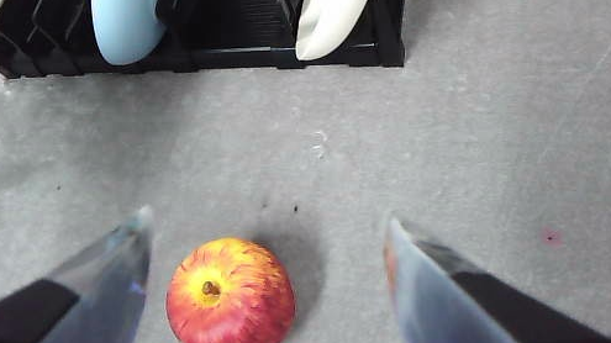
* **axial distance tip to the apple at (x=231, y=301):** 5 inches
* **the apple at (x=231, y=301) lateral side relative to the gripper:** left
* **Up/down to aim the jaws at the apple at (x=231, y=301) (camera frame):** down
